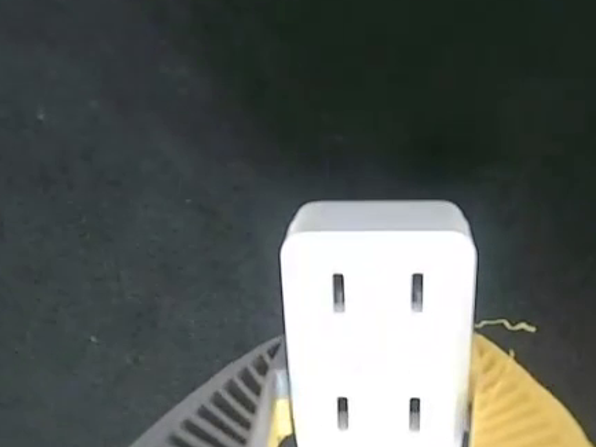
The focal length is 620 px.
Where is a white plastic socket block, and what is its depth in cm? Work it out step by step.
Pixel: (379, 273)
Edges: (288, 352), (470, 352)
Size in the image = 470 - 288 = 182 px
Actual size ≈ 3.2 cm
Distance = focal length · actual size / size in the image = 620 · 3.2 / 182 = 10.9 cm
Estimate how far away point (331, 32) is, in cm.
12.9
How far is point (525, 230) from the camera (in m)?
0.157
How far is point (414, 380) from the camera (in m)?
0.114
